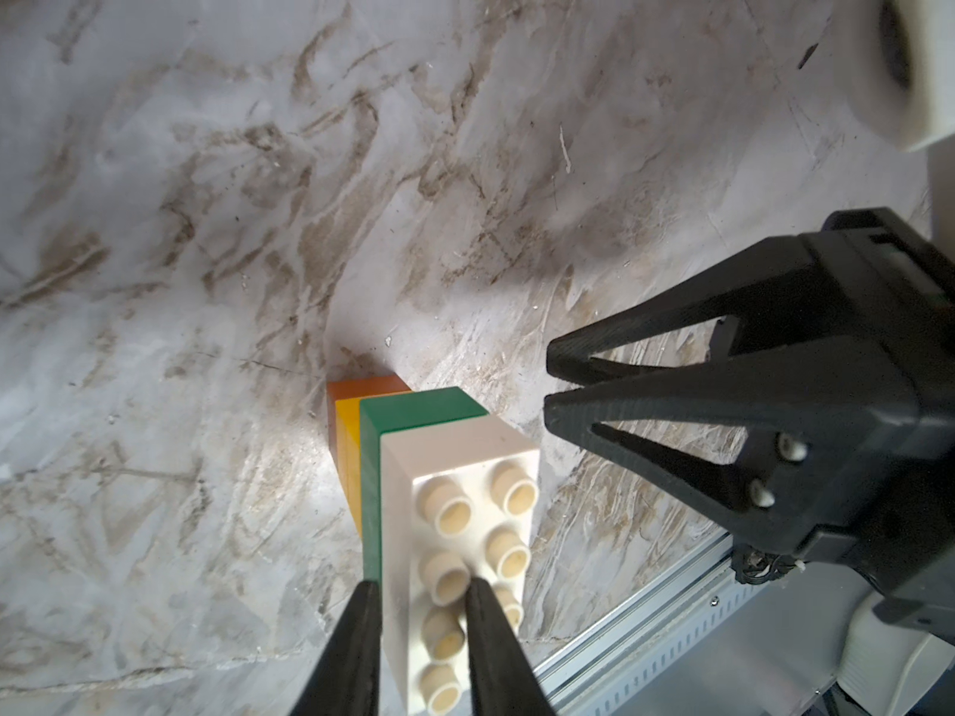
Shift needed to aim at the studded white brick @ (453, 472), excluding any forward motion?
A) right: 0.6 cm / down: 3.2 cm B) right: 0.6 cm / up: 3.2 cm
B

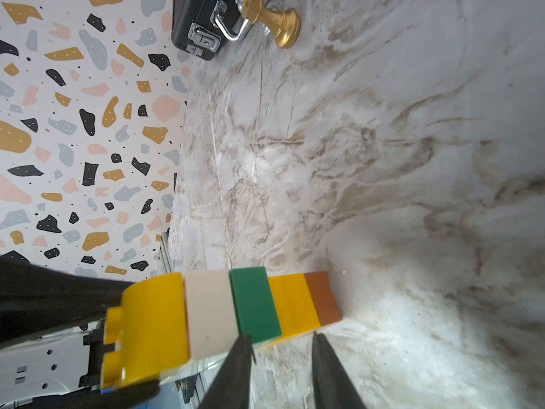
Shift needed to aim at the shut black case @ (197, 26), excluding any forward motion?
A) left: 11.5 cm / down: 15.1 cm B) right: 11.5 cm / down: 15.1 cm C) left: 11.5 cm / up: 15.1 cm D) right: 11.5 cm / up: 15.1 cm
C

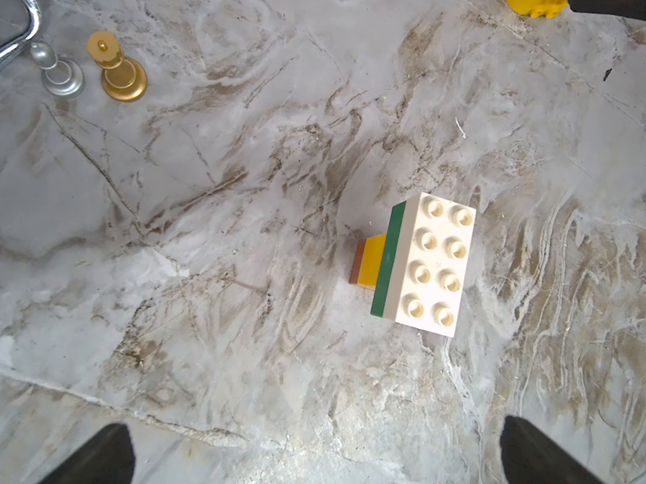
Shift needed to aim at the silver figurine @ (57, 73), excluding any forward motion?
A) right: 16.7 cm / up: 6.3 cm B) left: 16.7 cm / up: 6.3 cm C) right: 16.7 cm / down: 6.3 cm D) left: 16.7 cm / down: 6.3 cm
B

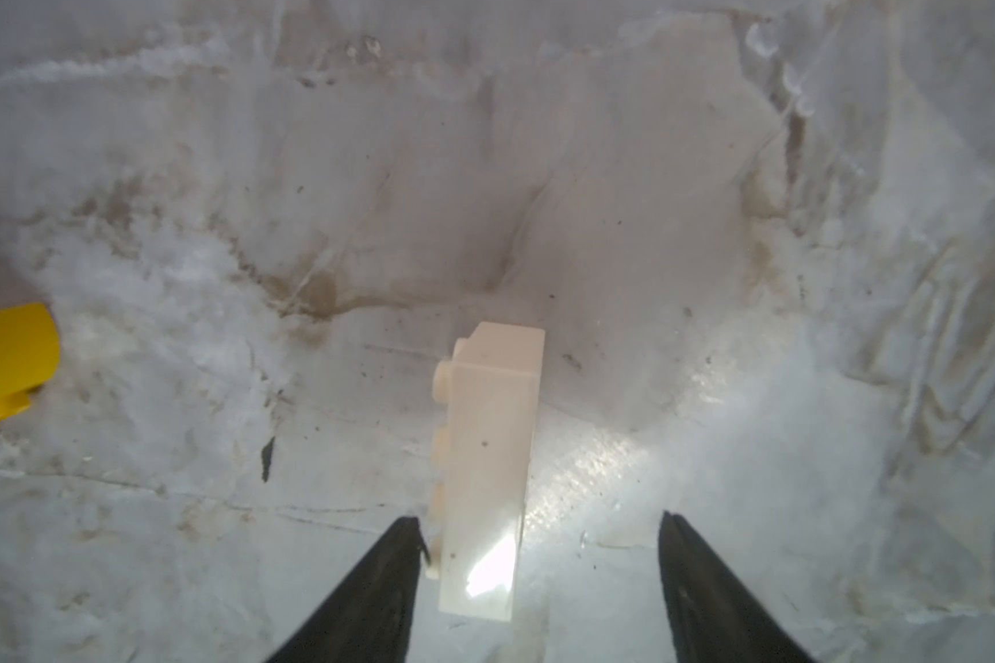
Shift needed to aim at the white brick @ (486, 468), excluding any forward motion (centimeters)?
Left: 1.4 cm / up: 1.9 cm

